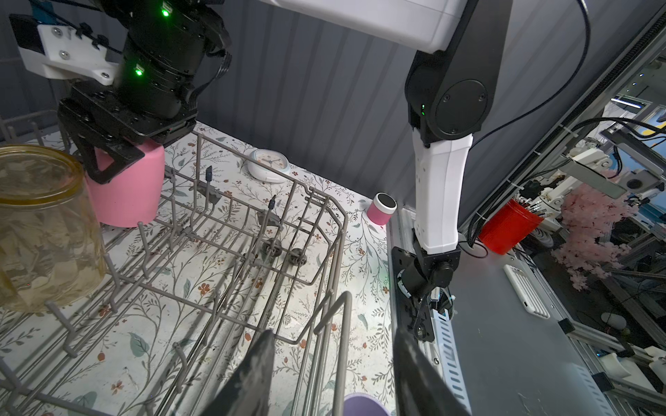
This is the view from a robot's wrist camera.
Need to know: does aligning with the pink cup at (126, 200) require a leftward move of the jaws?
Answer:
Yes
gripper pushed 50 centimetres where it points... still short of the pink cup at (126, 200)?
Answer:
No
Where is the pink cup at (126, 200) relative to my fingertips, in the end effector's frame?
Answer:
The gripper should go 25.1 centimetres to the left, 3.2 centimetres down and 20.2 centimetres forward.
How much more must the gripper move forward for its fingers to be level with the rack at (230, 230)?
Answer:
Roughly 31.4 centimetres.
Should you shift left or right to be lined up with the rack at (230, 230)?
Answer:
The answer is left.
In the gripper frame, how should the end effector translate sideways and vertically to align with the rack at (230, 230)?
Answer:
To line the gripper up with the rack at (230, 230) in its own frame, it should move 18.8 centimetres to the left and 14.2 centimetres down.
